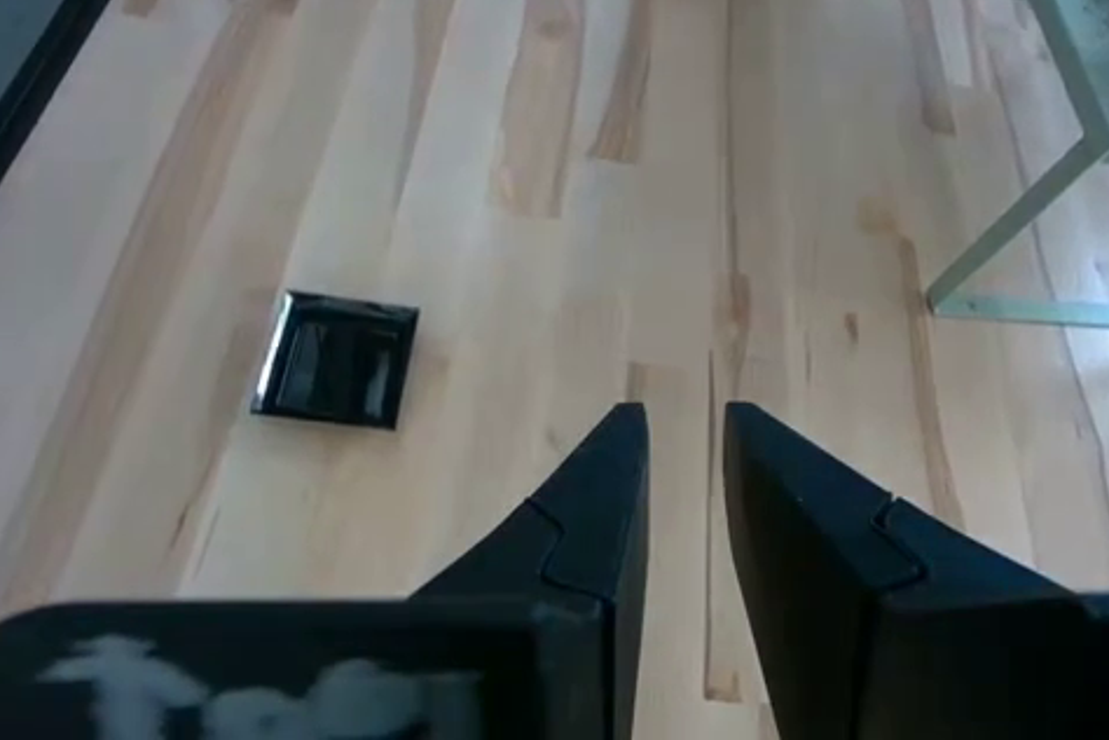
grip width for the small square black plate at x=335, y=366 ... 63 mm
